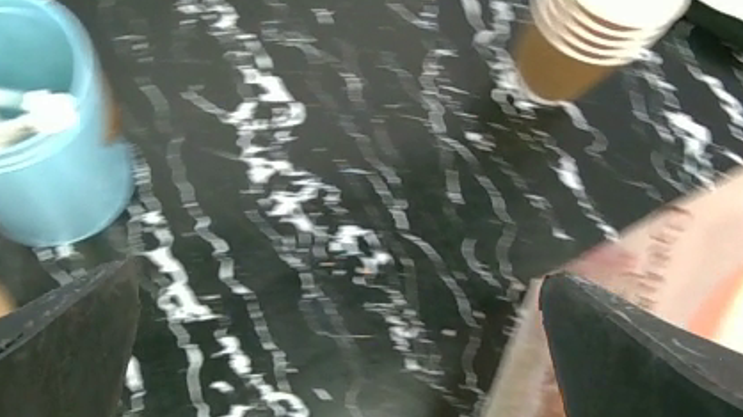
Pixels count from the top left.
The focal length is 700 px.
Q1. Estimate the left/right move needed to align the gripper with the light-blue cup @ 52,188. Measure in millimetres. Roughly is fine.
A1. 178 millimeters to the left

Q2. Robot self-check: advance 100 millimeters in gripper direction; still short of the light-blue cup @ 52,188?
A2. Yes

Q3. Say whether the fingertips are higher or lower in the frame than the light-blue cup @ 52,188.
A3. Lower

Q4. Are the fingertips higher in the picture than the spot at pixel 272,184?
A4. No

